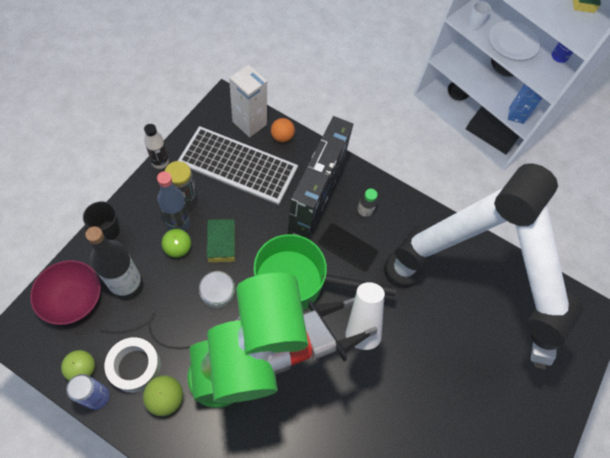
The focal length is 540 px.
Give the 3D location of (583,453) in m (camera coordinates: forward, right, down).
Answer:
(1.906, 0.978, 0.785)

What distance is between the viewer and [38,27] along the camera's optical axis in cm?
253.9

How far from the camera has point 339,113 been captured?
2.459m

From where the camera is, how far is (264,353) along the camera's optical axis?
0.838 meters

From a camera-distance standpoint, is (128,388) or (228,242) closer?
(128,388)

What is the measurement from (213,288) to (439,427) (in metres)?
0.610

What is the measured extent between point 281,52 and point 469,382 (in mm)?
1841

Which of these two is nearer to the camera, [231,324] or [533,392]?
[231,324]

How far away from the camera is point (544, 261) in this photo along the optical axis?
0.919 meters

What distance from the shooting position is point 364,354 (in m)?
1.294

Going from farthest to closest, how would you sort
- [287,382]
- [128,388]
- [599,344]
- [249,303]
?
[599,344] > [287,382] > [128,388] > [249,303]

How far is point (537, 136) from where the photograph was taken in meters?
2.361

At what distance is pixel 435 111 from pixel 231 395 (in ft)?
6.498

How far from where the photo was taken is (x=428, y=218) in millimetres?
1465

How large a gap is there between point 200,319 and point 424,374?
0.548m

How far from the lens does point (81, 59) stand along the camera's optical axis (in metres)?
2.480

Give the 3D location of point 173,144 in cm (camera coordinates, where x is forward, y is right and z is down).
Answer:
(150.4, -36.4, -23.3)
